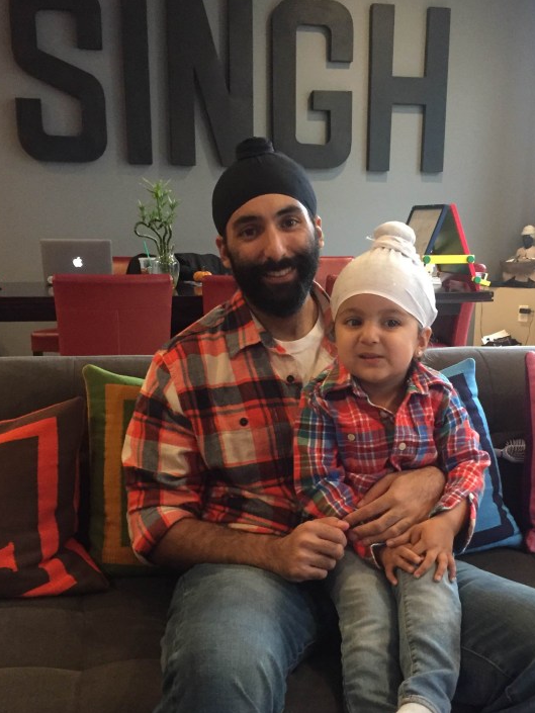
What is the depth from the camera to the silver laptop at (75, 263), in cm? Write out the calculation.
Edge pixels: (41, 263), (112, 255)
Actual span across the line of sight: about 32.8 cm
Apparent span = sqrt((112 - 41)^2 + (263 - 255)^2) = 71 px
Focal length: about 760 px
Depth = focal length * actual span / apparent span = 760 * 32.8 / 71 = 351.1 cm
